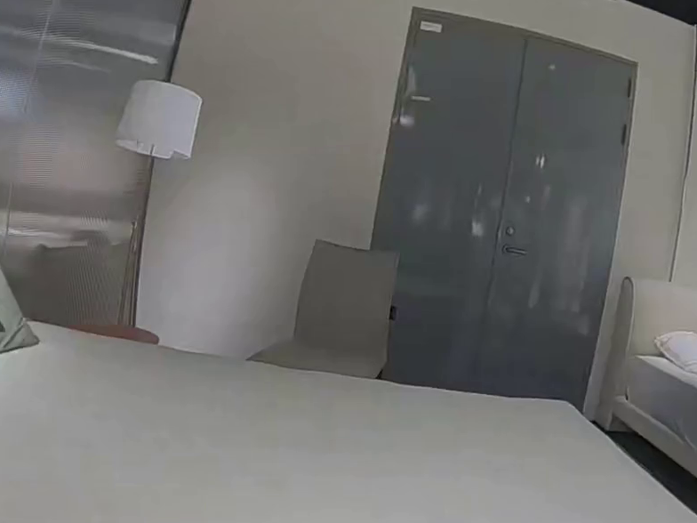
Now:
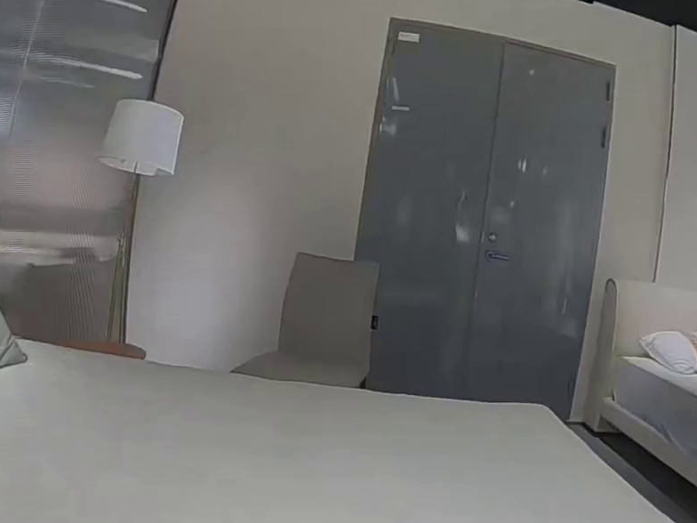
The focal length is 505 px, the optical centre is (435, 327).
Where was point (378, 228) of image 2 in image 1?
[395, 218]
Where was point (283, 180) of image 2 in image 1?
[300, 167]
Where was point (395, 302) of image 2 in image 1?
[410, 294]
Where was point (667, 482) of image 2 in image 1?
[679, 483]
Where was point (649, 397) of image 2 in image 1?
[664, 397]
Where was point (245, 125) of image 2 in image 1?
[263, 112]
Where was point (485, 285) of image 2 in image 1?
[501, 279]
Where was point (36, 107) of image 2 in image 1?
[52, 86]
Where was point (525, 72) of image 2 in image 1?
[547, 66]
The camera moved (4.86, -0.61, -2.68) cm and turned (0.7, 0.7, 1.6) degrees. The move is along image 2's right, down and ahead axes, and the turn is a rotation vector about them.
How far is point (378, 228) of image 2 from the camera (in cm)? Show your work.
In image 1: (395, 218)
Lens distortion: small
Corrected for the turn = (395, 218) rotated by (-0.7, -0.7, -1.6) degrees = (386, 226)
Shift in x = 386 - 378 = 8 px, too small to triangulate
Estimated depth ≈ 283.2 cm
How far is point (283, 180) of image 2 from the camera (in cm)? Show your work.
In image 1: (300, 167)
Lens distortion: too large to triangulate
Estimated depth ≈ 271.7 cm
